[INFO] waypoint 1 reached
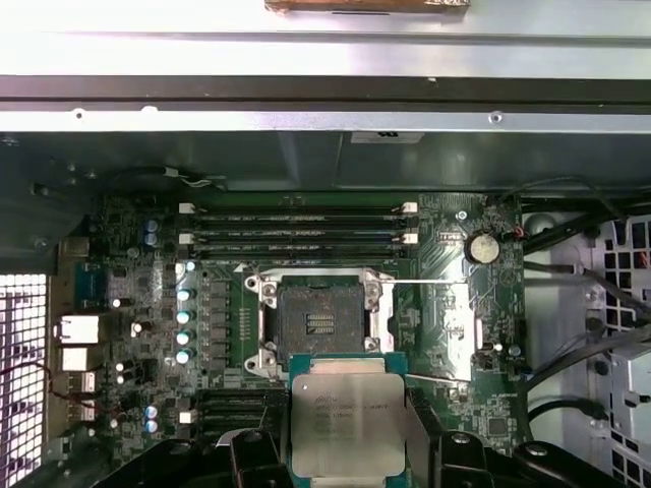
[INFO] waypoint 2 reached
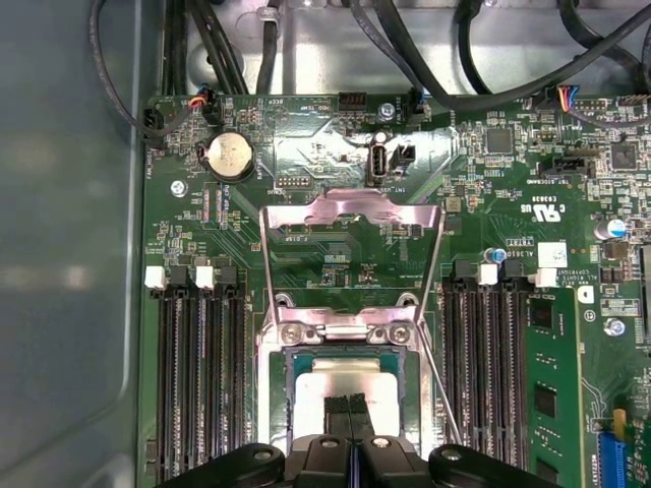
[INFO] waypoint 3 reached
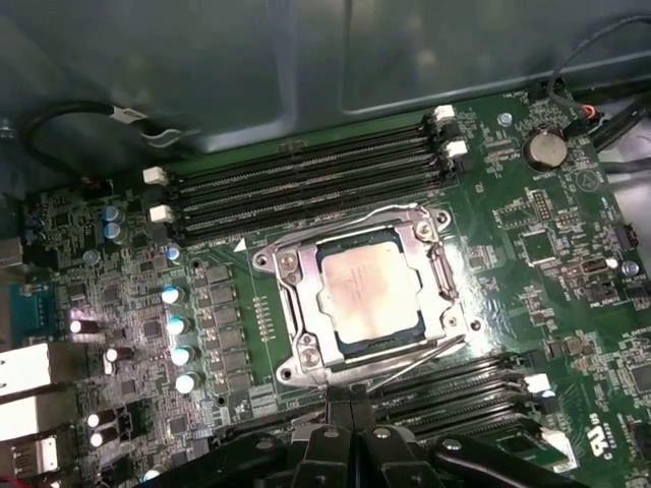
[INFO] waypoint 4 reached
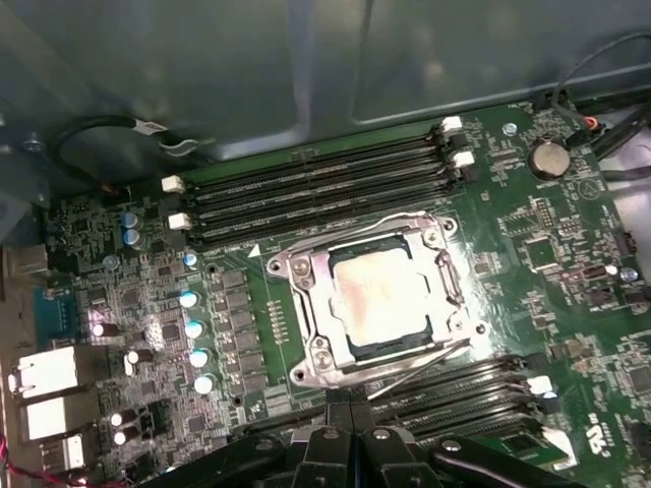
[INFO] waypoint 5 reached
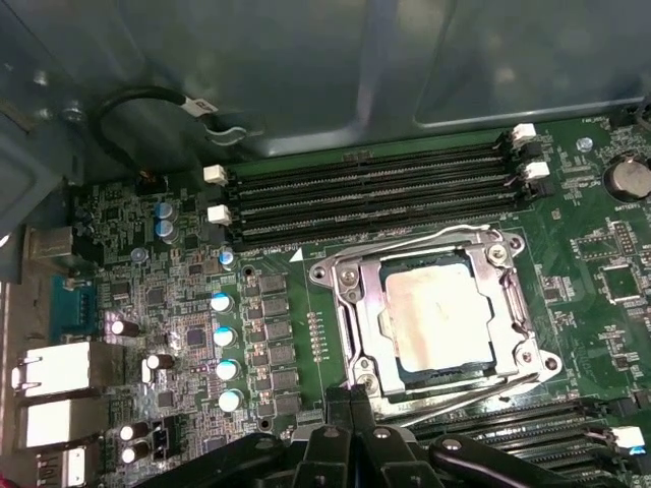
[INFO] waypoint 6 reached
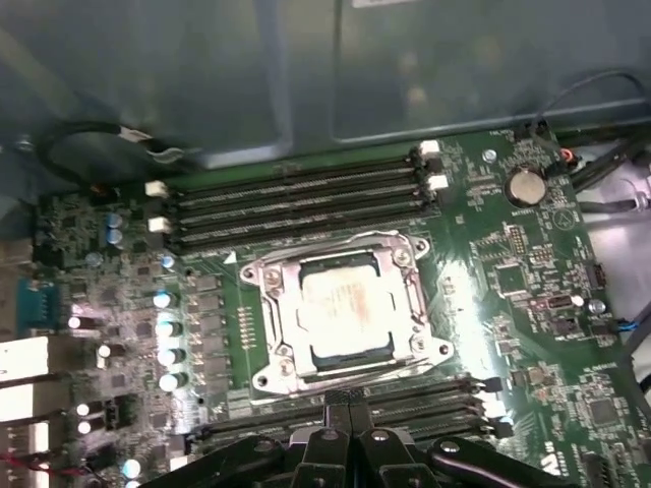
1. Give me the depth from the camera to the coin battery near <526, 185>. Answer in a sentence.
The camera is separated from the coin battery near <526, 185> by 22.5 cm.
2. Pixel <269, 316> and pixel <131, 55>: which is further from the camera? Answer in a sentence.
Between pixel <131, 55> and pixel <269, 316>, the one that lies farther from the camera is pixel <269, 316>.
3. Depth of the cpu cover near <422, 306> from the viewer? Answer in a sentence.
The cpu cover near <422, 306> appears at a camera distance of 20.9 cm.
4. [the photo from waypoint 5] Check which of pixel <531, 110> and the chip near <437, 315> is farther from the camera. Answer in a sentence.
For pixel <531, 110> versus the chip near <437, 315>, the deeper object is pixel <531, 110>.
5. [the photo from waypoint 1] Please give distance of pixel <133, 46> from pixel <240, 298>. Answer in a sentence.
The distance separating pixel <133, 46> and pixel <240, 298> is roughly 20.5 cm.
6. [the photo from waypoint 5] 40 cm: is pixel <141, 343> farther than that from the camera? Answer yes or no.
No
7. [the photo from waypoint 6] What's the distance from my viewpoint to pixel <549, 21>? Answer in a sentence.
Pixel <549, 21> sits 16.0 cm from the camera.
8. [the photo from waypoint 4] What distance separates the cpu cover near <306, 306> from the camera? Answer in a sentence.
As far as I can tell, the cpu cover near <306, 306> is 20.1 cm from the camera.
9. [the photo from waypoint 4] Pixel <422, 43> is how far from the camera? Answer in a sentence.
As far as I can tell, pixel <422, 43> is 16.6 cm from the camera.
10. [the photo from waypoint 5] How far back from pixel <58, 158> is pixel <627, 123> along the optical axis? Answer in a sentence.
Measured from the camera, pixel <627, 123> sits behind pixel <58, 158> by 6.6 cm.
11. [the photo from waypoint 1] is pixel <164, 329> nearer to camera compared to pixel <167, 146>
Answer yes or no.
No
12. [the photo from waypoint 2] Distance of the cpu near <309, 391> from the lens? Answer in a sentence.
The cpu near <309, 391> is at a depth of 16.8 cm.
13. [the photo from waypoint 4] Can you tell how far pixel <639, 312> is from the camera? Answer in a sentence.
The camera depth at pixel <639, 312> is 21.0 cm.
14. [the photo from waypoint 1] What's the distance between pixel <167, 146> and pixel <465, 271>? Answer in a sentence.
Pixel <465, 271> lies at a distance from pixel <167, 146> of about 20.6 cm.
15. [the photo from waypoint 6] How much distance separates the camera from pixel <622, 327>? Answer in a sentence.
The distance between the lens and pixel <622, 327> is 19.5 cm.
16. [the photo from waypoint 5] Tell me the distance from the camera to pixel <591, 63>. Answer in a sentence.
As far as I can tell, pixel <591, 63> is 17.4 cm from the camera.
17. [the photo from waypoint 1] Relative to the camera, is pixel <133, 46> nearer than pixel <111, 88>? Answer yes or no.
No
